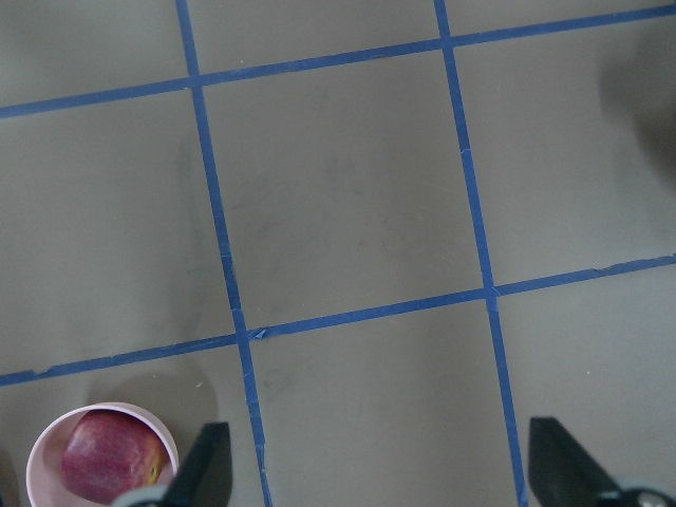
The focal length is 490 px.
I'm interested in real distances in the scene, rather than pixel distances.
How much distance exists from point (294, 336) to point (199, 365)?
0.297 feet

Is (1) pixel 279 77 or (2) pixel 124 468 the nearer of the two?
(2) pixel 124 468

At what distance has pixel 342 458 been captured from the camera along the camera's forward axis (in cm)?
45.7

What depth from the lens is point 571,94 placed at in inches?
18.26

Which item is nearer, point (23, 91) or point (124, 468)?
point (124, 468)

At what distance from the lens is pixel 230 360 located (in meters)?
0.450

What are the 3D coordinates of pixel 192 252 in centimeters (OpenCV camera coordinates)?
(-13.4, -0.2, 44.7)

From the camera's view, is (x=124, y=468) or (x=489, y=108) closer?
(x=124, y=468)

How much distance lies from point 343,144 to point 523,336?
0.248 m

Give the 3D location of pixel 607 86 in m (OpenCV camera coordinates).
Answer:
(0.256, -0.161, 0.466)

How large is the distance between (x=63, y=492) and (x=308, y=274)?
0.919 ft

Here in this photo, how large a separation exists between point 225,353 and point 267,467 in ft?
0.371

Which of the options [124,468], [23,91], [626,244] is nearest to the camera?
[124,468]

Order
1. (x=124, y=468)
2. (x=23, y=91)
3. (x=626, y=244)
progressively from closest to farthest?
1. (x=124, y=468)
2. (x=23, y=91)
3. (x=626, y=244)

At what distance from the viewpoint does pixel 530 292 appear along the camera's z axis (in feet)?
1.527

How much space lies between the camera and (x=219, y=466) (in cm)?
13.1

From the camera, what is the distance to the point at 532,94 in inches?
18.19

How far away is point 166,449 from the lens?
0.411 metres

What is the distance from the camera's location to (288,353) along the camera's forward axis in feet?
1.486

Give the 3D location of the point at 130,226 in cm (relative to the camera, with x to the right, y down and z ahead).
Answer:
(-18.9, -2.6, 44.3)

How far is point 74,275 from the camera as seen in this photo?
17.37 inches

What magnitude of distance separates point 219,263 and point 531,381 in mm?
315

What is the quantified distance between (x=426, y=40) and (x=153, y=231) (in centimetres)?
30.7
